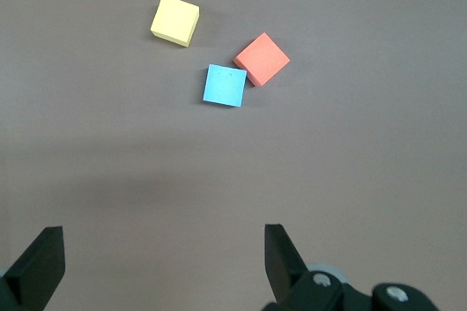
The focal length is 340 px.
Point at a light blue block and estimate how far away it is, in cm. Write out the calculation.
Location: (225, 81)
Opposite edges: (206, 82), (243, 88)
Span in the image = sqrt((243 - 206)^2 + (88 - 82)^2) = 37 px
Real span: about 5.9 cm
Distance from the camera = focal length * real span / span in the image = 340 * 5.9 / 37 = 54.2 cm
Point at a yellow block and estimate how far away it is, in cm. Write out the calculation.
Location: (176, 18)
Opposite edges: (168, 40), (182, 0)
Span in the image = sqrt((182 - 168)^2 + (40 - 0)^2) = 42 px
Real span: about 6.5 cm
Distance from the camera = focal length * real span / span in the image = 340 * 6.5 / 42 = 52.6 cm
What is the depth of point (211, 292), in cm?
61.5
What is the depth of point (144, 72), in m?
0.608
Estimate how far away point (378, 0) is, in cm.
58.7
